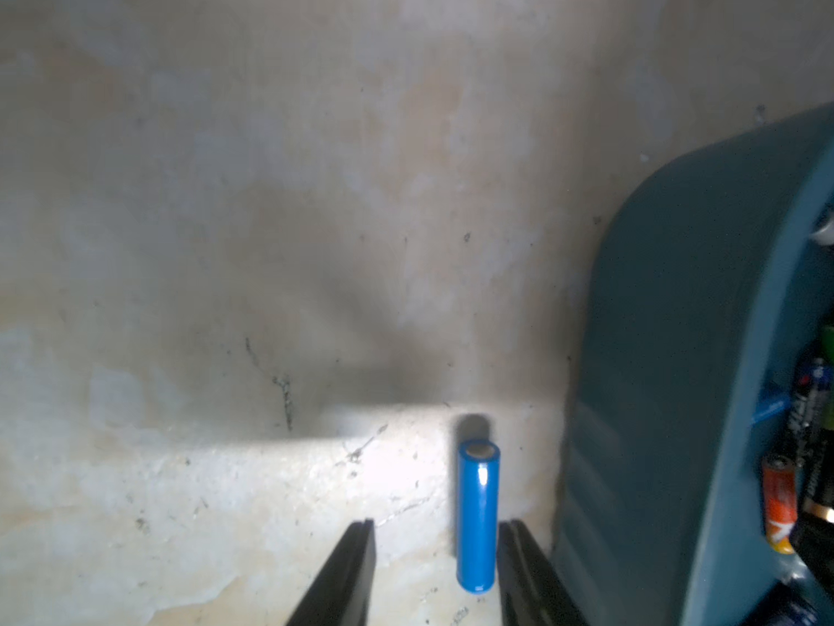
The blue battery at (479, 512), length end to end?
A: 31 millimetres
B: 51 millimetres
B

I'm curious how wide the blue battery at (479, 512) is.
14 millimetres

